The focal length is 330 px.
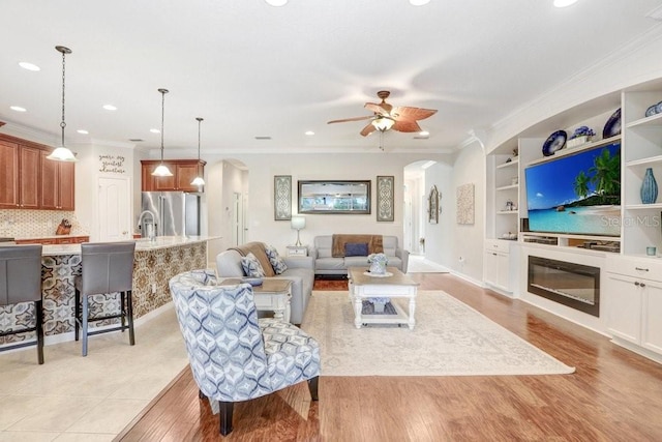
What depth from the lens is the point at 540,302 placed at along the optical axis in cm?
453

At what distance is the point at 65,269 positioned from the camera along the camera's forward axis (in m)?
3.25

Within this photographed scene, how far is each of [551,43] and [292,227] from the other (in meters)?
5.34

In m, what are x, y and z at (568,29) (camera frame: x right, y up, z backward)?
(1.92, 1.55, -2.67)

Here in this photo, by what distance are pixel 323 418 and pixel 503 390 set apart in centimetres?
132

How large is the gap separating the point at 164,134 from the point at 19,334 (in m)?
4.01

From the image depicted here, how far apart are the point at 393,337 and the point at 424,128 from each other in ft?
12.3

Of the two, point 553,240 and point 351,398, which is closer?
point 351,398

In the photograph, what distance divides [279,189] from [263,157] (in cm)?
80

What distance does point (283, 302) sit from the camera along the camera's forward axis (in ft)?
10.4

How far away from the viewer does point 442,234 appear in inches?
322

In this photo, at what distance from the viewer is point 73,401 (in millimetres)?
2217

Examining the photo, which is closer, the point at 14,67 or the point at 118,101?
the point at 14,67

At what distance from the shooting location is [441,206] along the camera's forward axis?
8.38 m

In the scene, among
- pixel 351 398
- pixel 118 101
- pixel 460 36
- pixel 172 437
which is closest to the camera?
pixel 172 437

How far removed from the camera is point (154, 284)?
4.08 meters

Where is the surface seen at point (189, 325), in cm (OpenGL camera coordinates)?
(-77, -57, -180)

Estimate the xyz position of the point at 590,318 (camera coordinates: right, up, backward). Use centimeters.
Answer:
(287, -108, -367)

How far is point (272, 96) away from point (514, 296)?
14.9 ft

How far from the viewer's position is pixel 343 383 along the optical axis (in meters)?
2.47

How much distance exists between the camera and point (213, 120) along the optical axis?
519 cm

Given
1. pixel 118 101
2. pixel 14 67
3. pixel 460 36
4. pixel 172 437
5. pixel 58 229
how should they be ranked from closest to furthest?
pixel 172 437, pixel 460 36, pixel 14 67, pixel 118 101, pixel 58 229

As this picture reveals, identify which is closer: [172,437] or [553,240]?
[172,437]
